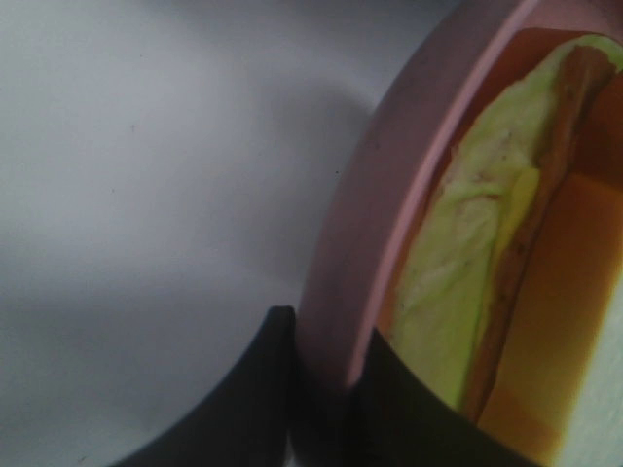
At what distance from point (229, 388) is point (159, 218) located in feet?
0.523

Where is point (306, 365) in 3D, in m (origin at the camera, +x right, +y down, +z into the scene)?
(-0.001, 0.029, 0.093)

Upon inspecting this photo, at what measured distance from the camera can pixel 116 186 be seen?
212 mm

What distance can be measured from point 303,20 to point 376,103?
0.228 ft

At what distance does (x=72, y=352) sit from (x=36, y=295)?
0.032 meters

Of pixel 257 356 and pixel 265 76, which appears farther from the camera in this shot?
pixel 265 76

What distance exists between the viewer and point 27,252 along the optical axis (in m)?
0.196

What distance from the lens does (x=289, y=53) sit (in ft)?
0.829

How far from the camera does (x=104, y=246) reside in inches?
8.41

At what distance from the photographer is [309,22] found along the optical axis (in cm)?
25.6

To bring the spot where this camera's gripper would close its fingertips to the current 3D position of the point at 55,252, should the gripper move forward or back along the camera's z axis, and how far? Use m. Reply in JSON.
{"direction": "forward", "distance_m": 0.081}

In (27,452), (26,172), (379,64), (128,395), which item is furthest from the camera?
(379,64)

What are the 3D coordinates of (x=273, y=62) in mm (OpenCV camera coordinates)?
(-19, -77, 248)

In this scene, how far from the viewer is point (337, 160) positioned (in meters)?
0.287

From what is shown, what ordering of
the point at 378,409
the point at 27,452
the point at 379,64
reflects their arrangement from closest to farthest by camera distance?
the point at 378,409 < the point at 27,452 < the point at 379,64

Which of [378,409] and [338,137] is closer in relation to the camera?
[378,409]

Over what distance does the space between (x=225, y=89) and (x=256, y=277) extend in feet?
0.331

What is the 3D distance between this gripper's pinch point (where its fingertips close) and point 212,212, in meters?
0.136

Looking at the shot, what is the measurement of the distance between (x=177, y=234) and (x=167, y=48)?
0.278ft

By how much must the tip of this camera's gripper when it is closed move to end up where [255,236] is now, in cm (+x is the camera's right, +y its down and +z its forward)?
(-3.0, -1.9, 14.2)

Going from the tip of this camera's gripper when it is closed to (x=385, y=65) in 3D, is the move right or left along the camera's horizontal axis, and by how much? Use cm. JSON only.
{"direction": "right", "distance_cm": 4.5}

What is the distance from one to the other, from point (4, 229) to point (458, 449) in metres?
0.188

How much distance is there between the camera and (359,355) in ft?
0.288

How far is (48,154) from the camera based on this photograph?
0.635 feet

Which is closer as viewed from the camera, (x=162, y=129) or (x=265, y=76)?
(x=162, y=129)

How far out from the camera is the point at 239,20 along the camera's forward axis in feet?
0.763

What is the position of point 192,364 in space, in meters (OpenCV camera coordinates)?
(-0.062, 0.078, 0.254)
